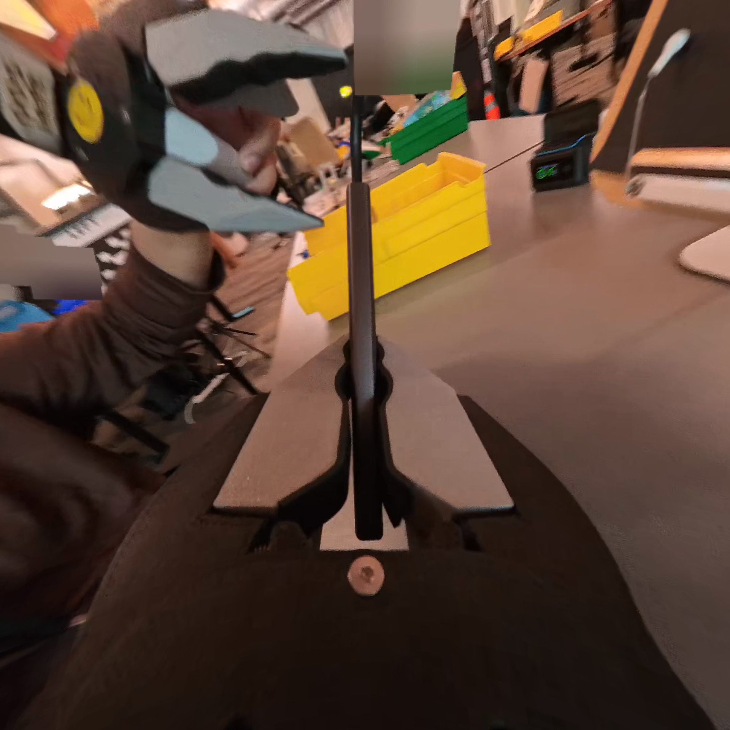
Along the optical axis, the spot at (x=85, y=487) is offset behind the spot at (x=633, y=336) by 11.1 cm.
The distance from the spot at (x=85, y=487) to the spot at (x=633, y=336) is 56.2 cm.
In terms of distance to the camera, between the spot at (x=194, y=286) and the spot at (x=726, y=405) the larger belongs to the spot at (x=194, y=286).
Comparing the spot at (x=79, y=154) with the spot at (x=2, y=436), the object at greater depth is the spot at (x=2, y=436).
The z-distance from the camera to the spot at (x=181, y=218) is 16.9 cm.
